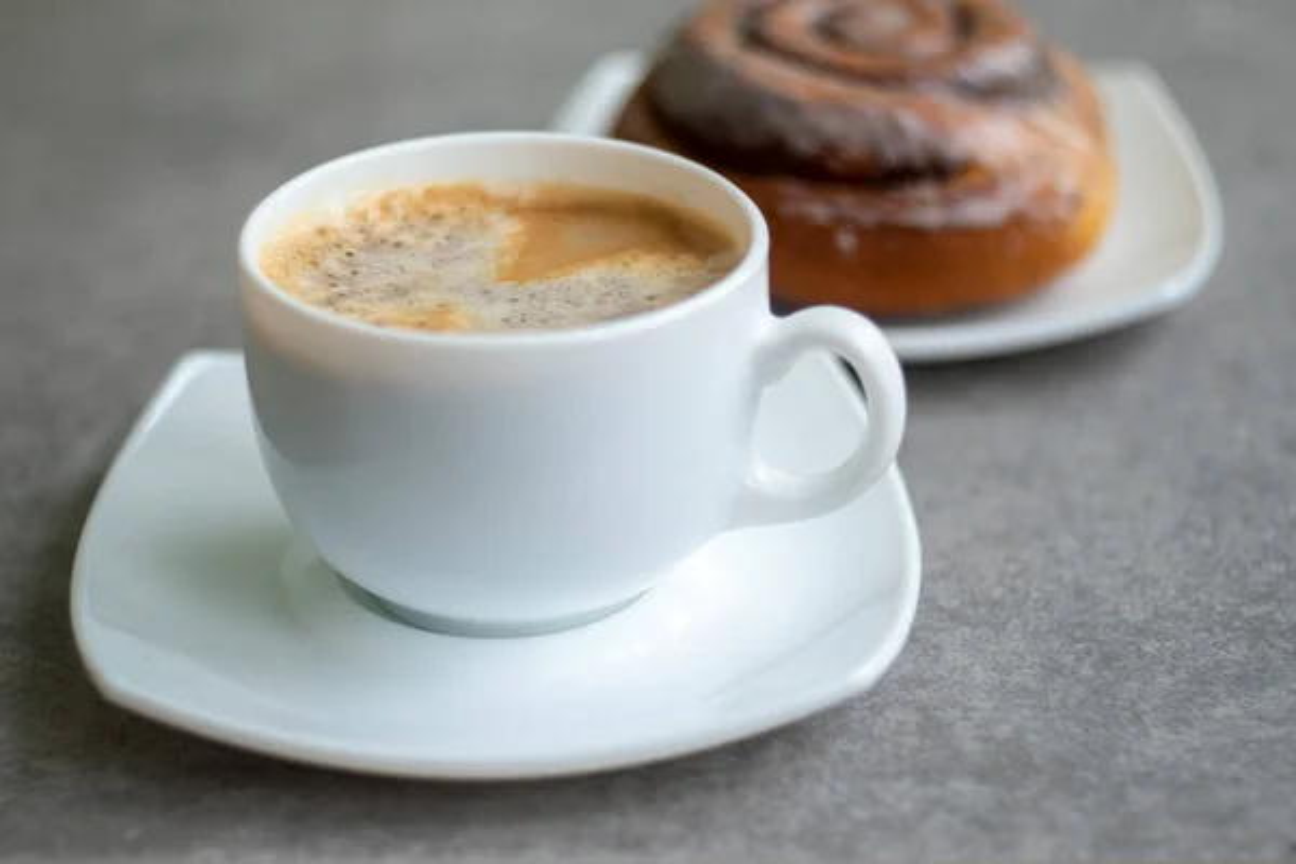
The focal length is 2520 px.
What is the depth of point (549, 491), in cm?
40.4
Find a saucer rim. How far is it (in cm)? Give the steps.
Location: (471, 765)
Edges: (76, 629), (873, 681)
Apparent size = sqrt((873 - 76)^2 + (681 - 629)^2) = 799 px
Actual size: about 12.4 cm
Depth = focal length * actual size / apparent size = 2520 * 12.4 / 799 = 39.1 cm
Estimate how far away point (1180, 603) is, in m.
0.47
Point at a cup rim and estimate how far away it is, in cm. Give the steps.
Location: (506, 335)
Edges: (238, 249), (765, 249)
Apparent size = 765 - 238 = 527 px
Actual size: about 8.7 cm
Depth = focal length * actual size / apparent size = 2520 * 8.7 / 527 = 41.6 cm
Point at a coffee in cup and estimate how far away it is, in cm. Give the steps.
Location: (500, 258)
Edges: (262, 262), (737, 253)
Apparent size = sqrt((737 - 262)^2 + (262 - 253)^2) = 475 px
Actual size: about 8.5 cm
Depth = focal length * actual size / apparent size = 2520 * 8.5 / 475 = 45.1 cm
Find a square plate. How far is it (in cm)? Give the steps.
Location: (454, 698)
Edges: (72, 601), (908, 627)
Apparent size = sqrt((908 - 72)^2 + (627 - 601)^2) = 836 px
Actual size: about 14.1 cm
Depth = focal length * actual size / apparent size = 2520 * 14.1 / 836 = 42.5 cm
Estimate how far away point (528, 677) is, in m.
0.42
